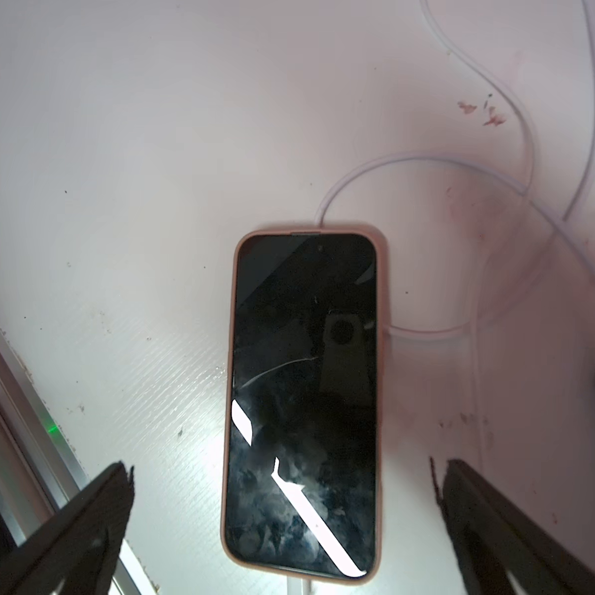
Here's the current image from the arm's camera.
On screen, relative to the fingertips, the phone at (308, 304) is higher.
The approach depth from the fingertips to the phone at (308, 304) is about 82 millimetres.
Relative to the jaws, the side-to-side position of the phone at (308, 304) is 12 millimetres right.
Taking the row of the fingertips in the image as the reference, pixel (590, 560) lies below it.
